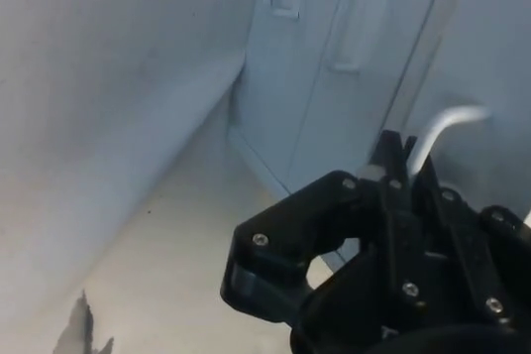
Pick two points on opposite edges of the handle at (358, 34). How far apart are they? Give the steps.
True size ≈ 2.9 cm
Opposite edges: (334, 30), (379, 39)
Size in the image = √((379 − 334)² + (39 − 30)²) = 46 px
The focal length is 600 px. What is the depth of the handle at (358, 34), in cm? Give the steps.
Distance = focal length × true size ÷ size in the image = 600 × 2.9 ÷ 46 = 37.8 cm
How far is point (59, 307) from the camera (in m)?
0.57
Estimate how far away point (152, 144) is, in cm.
49.7
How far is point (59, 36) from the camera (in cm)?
41.4
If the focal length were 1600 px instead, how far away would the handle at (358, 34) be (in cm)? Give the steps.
Distance = focal length × true size ÷ size in the image = 1600 × 2.9 ÷ 46 = 100.9 cm
